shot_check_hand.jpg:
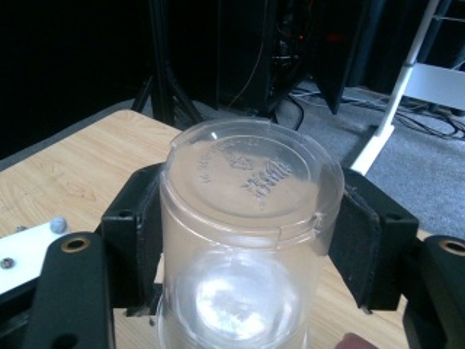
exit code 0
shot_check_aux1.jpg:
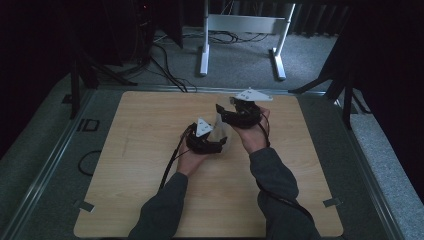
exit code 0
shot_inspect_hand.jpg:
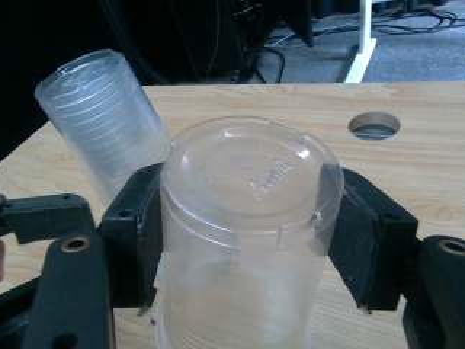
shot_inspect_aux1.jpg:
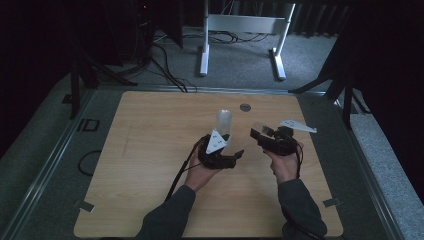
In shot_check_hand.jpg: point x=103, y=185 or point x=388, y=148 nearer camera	Point x=103, y=185
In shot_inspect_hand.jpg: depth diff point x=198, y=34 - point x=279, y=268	1.44 m
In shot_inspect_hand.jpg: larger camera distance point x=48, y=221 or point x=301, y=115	Point x=301, y=115
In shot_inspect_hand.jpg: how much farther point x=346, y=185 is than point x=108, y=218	0.02 m
